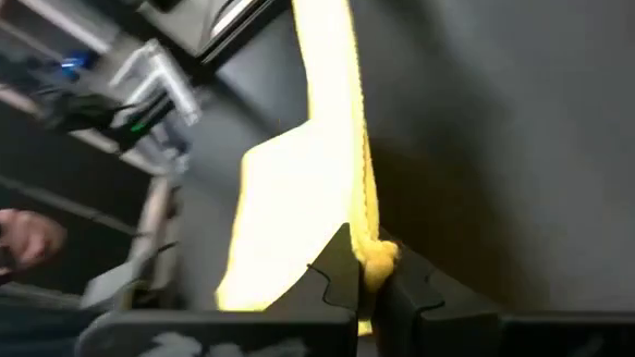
> Range to the spot at pixel <461, 53>, in millimeters? Format: JSON
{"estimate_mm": 263}
> Who's farther from the camera here, the spot at pixel <625, 281> or the spot at pixel <255, 49>? Format: JSON
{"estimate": "spot at pixel <255, 49>"}
> Tell me the distance from the viewpoint to the spot at pixel <210, 243>. Measure in millimeters. Format: JSON
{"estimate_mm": 366}
> distance from camera to the spot at pixel <293, 299>, in millimeters? Format: JSON
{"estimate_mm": 61}
> the spot at pixel <510, 209> or the spot at pixel <284, 220> nearer to camera
Format: JSON
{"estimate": "spot at pixel <510, 209>"}
> Kindly provide the distance between the spot at pixel <255, 49> and the spot at pixel <461, 53>. Measure in millimeters. Format: JSON
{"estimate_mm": 326}
